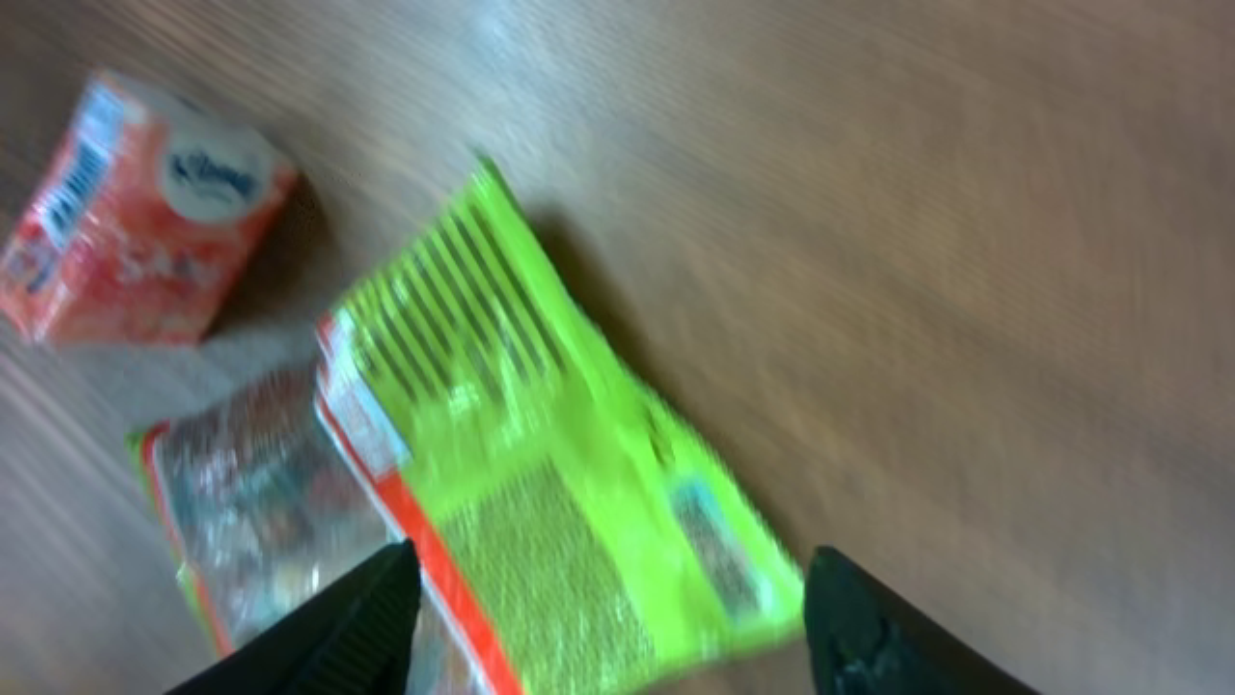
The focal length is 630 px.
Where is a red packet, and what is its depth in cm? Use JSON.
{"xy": [164, 186], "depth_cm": 16.9}
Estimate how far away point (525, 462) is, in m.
0.171
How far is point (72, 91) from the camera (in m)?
0.233
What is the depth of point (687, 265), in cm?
17.4
